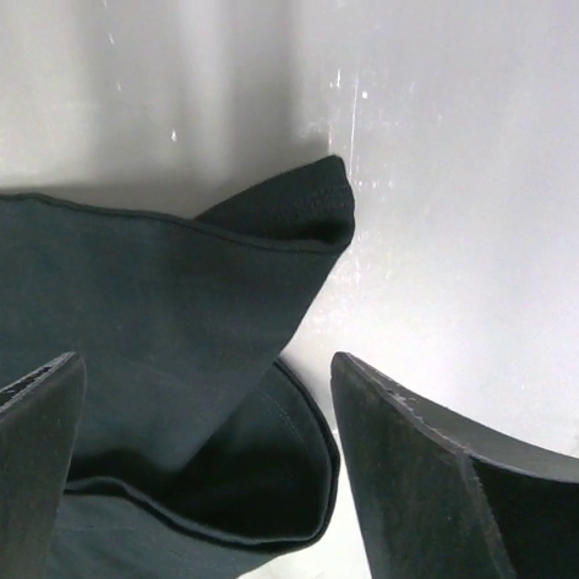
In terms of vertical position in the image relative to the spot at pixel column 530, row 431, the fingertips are further up.
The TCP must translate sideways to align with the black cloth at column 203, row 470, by 0.004 metres to the left.
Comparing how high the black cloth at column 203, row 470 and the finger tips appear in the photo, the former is lower.
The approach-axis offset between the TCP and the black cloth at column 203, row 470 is 0.005 metres.
